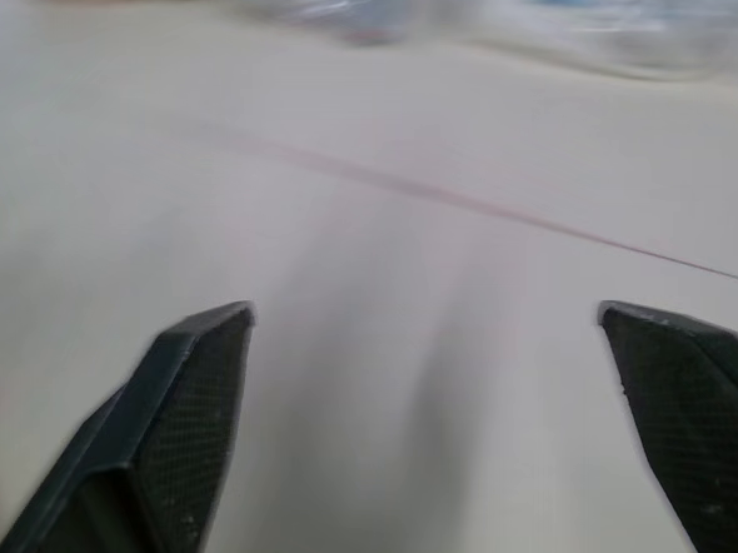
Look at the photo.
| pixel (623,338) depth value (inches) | 3.7 |
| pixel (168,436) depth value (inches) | 2.4 |
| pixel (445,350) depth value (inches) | 7.0 |
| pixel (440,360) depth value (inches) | 6.9 |
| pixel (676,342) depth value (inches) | 3.0 |
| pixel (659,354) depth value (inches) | 3.2 |
